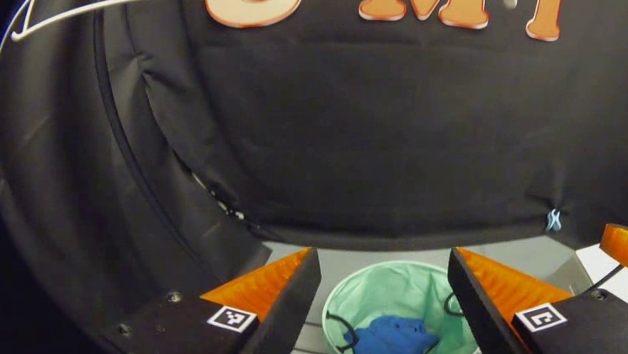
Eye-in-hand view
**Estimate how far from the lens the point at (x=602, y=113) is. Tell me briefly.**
That's 22 in.

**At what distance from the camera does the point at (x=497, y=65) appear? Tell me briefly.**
22 in or so.

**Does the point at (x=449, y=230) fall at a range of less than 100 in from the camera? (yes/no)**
yes

